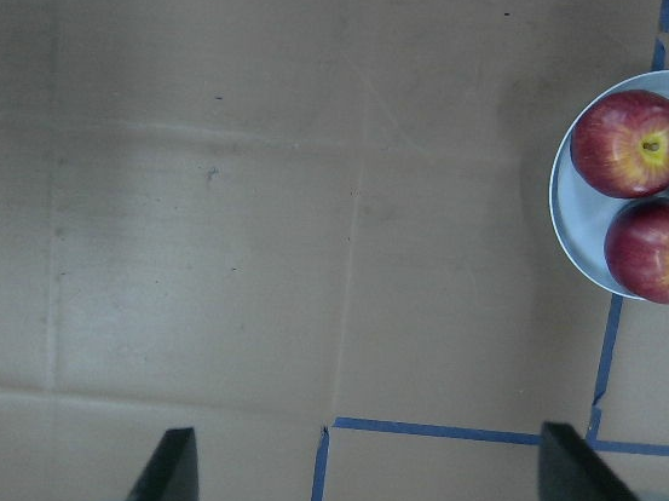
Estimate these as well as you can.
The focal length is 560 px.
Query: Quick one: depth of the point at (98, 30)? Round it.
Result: Roughly 44 centimetres.
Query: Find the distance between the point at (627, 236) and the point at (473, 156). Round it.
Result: 13 centimetres
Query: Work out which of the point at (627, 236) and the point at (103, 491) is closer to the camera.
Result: Closer: the point at (627, 236)
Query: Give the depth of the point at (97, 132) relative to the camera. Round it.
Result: It's about 45 centimetres away.
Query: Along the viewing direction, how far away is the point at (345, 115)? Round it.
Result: About 46 centimetres from the camera.
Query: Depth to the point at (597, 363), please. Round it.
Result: That's 50 centimetres.
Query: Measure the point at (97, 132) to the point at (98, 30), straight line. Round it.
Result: That's roughly 8 centimetres.
